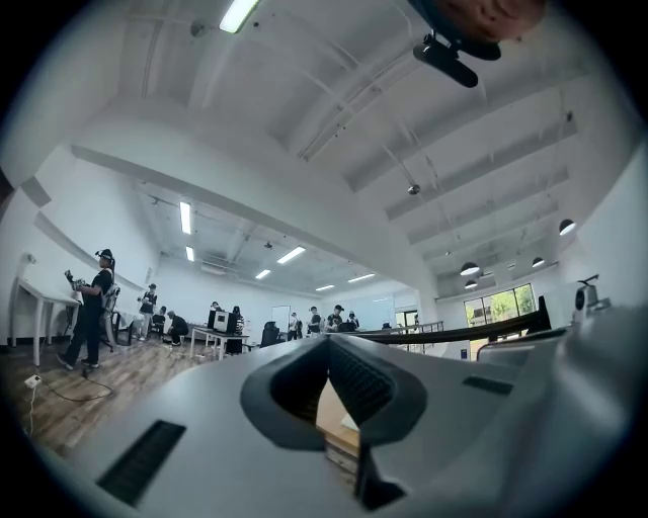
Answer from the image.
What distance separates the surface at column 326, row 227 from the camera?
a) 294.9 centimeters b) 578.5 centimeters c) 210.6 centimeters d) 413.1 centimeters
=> c) 210.6 centimeters
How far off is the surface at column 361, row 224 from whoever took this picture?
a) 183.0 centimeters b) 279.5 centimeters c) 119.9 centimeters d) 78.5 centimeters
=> b) 279.5 centimeters
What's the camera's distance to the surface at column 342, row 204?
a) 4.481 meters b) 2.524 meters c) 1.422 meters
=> b) 2.524 meters
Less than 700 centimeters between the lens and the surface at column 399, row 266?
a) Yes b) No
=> a) Yes
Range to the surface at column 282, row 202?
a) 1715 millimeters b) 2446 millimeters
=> a) 1715 millimeters
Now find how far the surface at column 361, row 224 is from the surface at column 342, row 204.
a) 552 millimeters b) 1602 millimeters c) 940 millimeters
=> a) 552 millimeters
